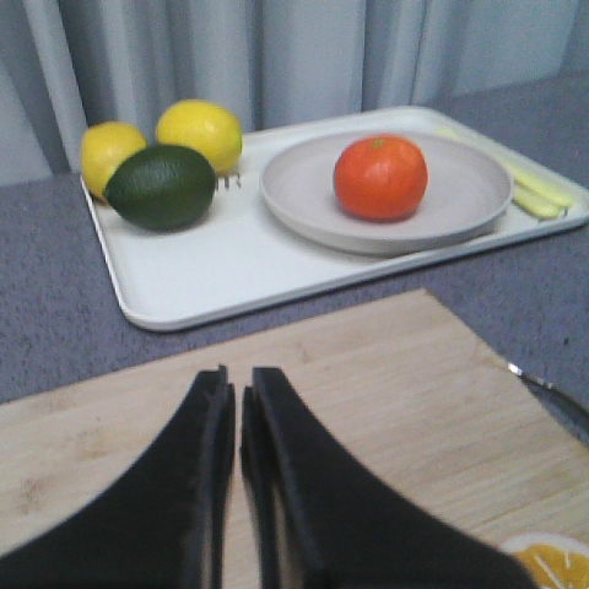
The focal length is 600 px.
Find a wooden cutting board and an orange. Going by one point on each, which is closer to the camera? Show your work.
Wooden cutting board: at (411, 392), depth ≈ 31.3 cm
Orange: at (381, 177), depth ≈ 44.2 cm
Compare the depths: 31.3 < 44.2
Closer to the camera: wooden cutting board
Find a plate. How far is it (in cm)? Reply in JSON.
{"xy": [469, 193], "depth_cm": 51.2}
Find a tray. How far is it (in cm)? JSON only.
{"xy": [239, 263], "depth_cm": 44.2}
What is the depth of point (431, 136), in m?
0.56
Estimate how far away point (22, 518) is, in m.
0.26
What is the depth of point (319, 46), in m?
0.62
